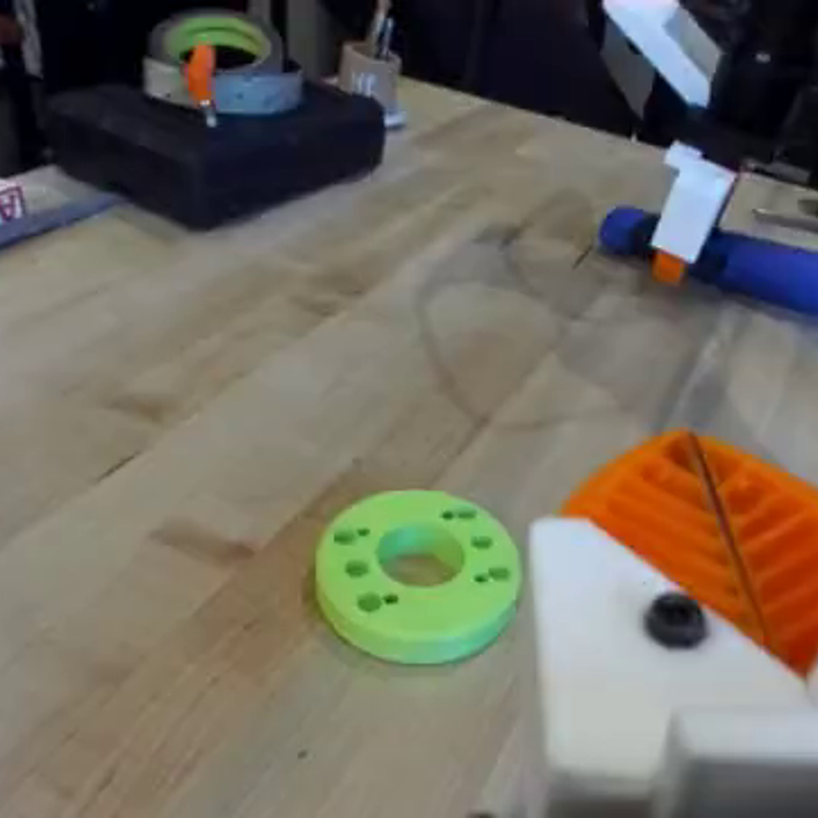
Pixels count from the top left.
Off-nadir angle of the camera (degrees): 54
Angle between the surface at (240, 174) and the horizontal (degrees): 89
